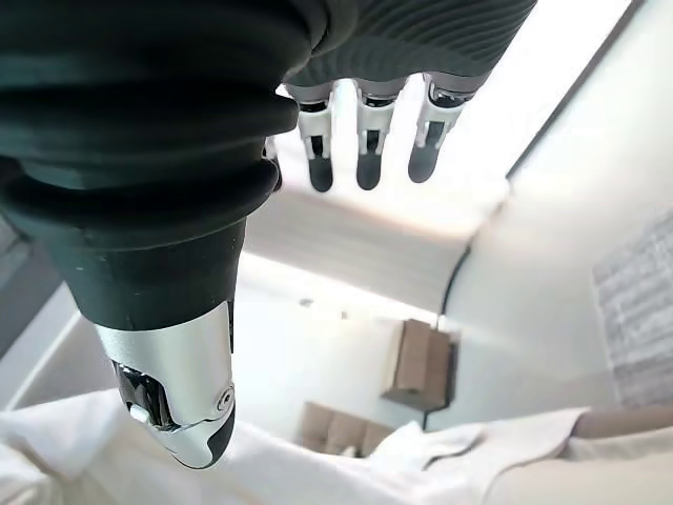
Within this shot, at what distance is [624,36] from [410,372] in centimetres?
184.8

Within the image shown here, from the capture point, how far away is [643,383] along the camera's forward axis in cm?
82.9

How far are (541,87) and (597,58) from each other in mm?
241

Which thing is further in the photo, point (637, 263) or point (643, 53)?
point (643, 53)

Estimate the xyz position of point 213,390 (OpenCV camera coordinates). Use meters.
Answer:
(-0.032, 0.037, 0.097)

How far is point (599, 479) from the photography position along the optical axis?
17.40 inches

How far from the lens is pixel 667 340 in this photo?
0.805 meters

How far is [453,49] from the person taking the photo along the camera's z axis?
9.2 cm

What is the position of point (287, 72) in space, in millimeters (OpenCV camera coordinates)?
(-7, -38, 65)

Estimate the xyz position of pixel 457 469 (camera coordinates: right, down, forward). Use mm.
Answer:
(319, 482, 779)

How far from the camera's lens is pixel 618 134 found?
1242 millimetres

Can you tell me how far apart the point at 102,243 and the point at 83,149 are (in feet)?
0.040

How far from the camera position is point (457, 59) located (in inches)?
3.83

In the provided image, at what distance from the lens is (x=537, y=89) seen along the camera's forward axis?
1696mm

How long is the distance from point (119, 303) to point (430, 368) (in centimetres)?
209.5

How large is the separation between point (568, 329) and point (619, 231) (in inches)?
14.42

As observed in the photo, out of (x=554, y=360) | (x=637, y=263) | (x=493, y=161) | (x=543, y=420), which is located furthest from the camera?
(x=493, y=161)

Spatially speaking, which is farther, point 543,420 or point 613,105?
point 613,105

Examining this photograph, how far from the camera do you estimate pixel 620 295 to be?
99.6 cm

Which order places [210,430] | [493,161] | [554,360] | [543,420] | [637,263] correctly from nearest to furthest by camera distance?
[210,430] → [543,420] → [637,263] → [554,360] → [493,161]

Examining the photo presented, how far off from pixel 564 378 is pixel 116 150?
1421 mm

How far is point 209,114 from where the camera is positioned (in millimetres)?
43

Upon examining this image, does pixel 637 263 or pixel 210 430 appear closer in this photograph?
pixel 210 430
